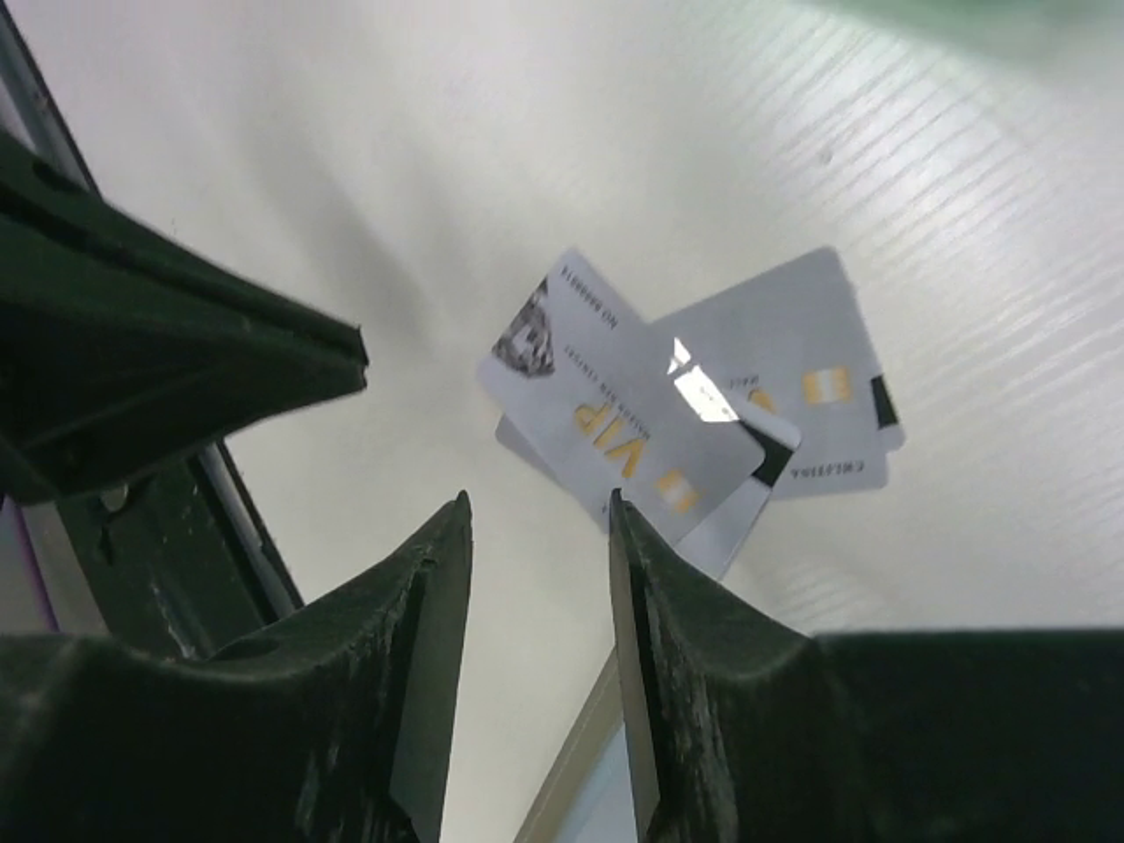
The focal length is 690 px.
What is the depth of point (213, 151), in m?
0.29
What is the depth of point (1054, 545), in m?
0.15
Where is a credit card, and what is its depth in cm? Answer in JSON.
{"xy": [575, 369], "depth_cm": 21.4}
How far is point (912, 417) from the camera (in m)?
0.17
